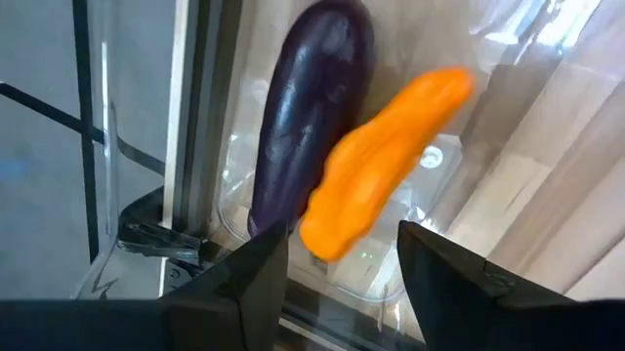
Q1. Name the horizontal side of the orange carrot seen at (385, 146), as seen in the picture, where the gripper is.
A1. left

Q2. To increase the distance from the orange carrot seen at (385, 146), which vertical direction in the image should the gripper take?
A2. down

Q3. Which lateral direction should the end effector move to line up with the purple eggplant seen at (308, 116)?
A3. left

